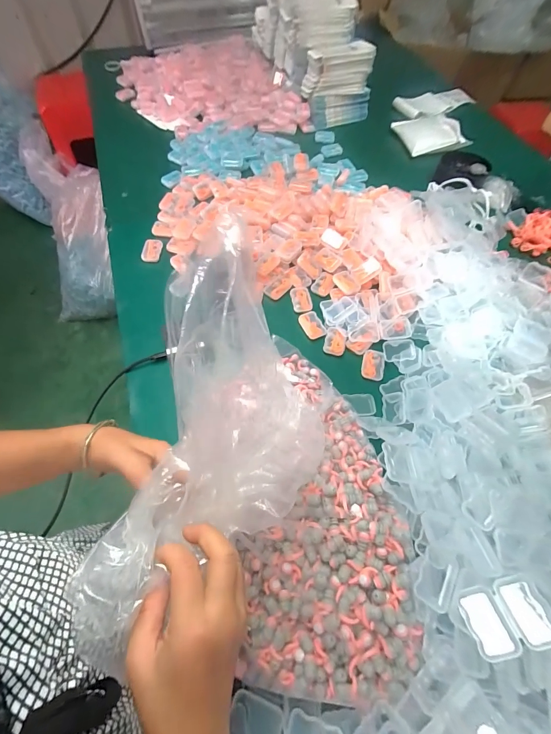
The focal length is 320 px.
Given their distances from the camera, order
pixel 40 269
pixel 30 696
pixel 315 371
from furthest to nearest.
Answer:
pixel 40 269, pixel 315 371, pixel 30 696

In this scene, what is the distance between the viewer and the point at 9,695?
172mm

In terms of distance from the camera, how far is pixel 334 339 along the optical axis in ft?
1.944

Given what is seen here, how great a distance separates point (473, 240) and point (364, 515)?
1.949ft

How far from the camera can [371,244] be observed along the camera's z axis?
2.127ft

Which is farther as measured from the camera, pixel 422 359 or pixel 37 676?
pixel 422 359

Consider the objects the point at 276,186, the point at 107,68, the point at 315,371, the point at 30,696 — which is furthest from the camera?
the point at 107,68

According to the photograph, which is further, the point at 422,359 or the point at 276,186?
the point at 276,186

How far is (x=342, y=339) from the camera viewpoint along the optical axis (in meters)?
0.591

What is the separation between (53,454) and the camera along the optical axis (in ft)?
1.063

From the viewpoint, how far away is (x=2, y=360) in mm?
1384

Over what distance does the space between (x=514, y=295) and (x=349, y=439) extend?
17.23 inches

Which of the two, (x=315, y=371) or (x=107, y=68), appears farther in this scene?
(x=107, y=68)

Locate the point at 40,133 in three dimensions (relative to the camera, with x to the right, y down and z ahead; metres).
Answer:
(-1.176, -1.170, 1.619)

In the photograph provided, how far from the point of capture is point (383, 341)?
1.901ft

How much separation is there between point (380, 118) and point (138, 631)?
1283 millimetres

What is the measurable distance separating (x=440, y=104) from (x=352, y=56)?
0.377 m

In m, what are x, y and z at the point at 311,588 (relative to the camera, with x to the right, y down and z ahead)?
(0.039, 0.241, 0.351)

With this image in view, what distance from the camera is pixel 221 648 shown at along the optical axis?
0.699 ft

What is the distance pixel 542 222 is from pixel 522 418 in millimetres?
543

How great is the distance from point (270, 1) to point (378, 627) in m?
1.518

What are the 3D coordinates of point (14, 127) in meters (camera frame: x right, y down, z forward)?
(-1.259, -1.154, 1.559)

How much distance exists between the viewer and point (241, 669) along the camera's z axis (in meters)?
0.332
